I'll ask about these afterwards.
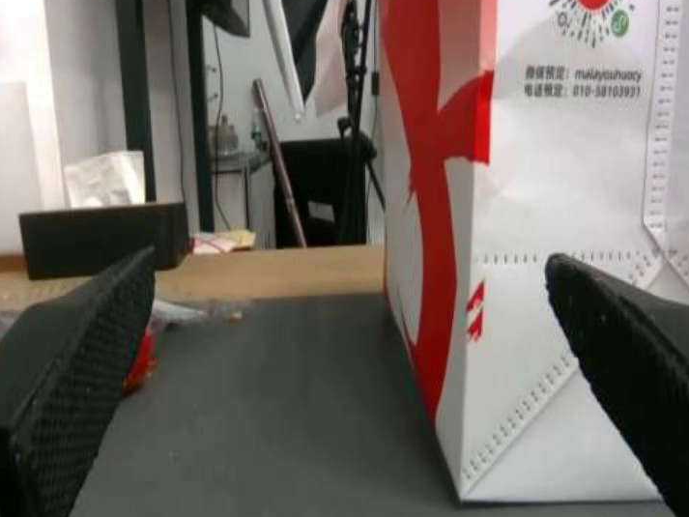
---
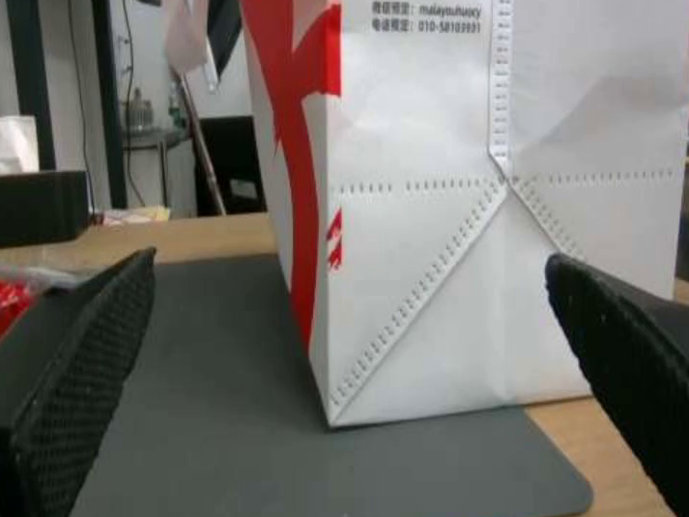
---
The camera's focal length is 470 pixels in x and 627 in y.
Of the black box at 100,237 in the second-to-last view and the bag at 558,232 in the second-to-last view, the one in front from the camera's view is the bag.
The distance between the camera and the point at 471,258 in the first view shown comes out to 22.2 centimetres.
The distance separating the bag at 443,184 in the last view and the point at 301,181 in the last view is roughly 7.7 centimetres.
